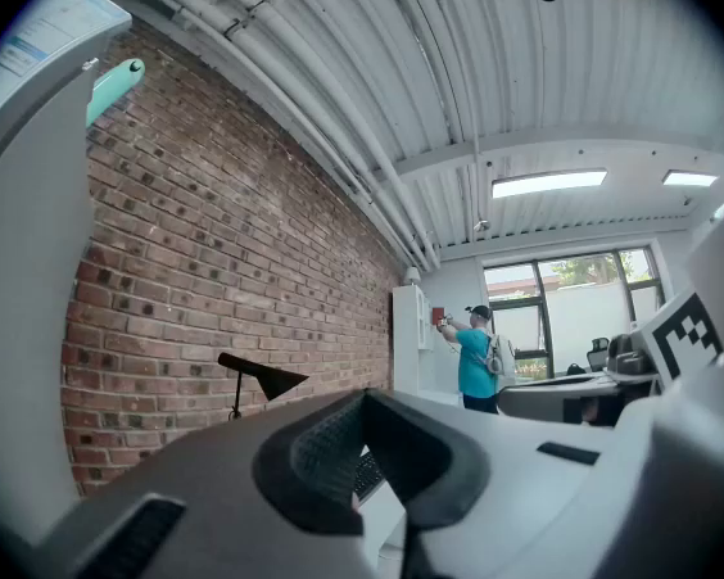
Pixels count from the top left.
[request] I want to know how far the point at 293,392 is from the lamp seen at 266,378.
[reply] around 39.5 centimeters
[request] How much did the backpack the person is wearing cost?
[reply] I can't tell from the photo what the backpack cost.
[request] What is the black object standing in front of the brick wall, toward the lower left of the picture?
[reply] It looks like a black desk lamp with a cone-shaped shade.
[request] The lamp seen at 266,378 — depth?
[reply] around 53.5 centimeters
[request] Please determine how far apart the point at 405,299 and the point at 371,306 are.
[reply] around 44.6 centimeters
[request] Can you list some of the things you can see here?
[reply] I can see a brick wall, a desk lamp, a person, a white cabinet, windows, ceiling lights, pipes and a black-and-white printed marker.
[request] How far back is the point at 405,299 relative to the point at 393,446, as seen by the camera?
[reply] around 190.4 centimeters
